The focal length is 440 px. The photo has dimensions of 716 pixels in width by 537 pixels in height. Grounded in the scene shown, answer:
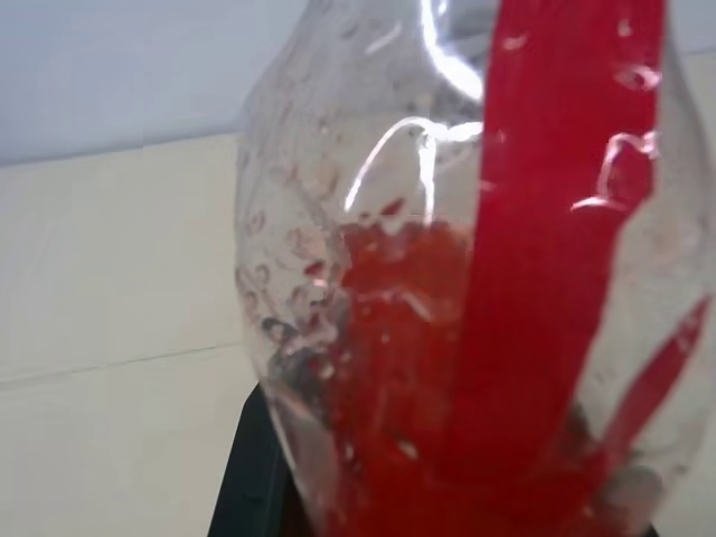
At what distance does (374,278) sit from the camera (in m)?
0.15

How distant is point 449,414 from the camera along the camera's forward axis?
0.08m

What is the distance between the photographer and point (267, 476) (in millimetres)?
62

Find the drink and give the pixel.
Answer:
(448, 370)

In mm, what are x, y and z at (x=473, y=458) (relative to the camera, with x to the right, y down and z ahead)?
(17, 28, 66)

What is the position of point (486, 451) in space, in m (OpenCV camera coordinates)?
(0.020, 0.028, 0.070)

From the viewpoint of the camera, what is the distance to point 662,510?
138mm

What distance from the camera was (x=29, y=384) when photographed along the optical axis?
8.63 inches

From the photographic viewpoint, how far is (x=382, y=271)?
15.6 cm

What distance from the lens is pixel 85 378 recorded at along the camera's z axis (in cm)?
22.0

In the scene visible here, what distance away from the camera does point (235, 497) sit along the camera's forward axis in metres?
0.06
